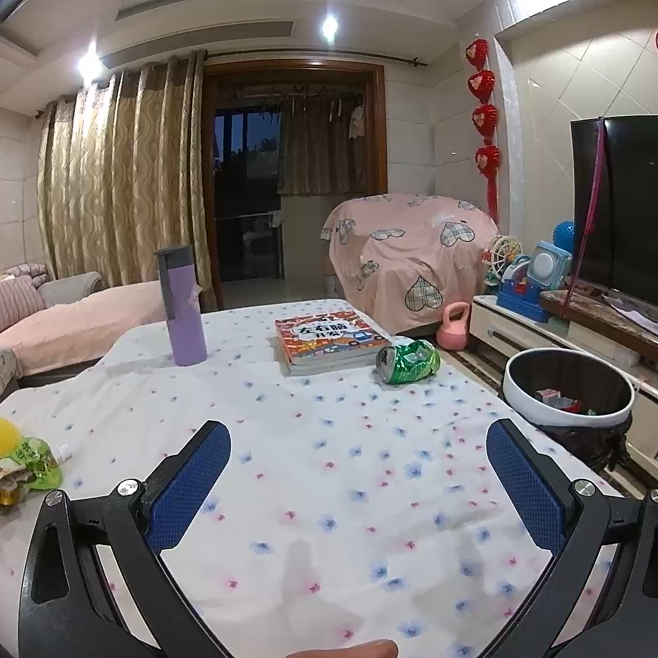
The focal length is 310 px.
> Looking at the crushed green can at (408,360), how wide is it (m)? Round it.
0.09 metres
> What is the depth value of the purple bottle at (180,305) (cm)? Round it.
43 centimetres
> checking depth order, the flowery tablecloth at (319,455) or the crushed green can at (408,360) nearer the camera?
the flowery tablecloth
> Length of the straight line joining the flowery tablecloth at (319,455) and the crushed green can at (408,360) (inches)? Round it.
8 inches
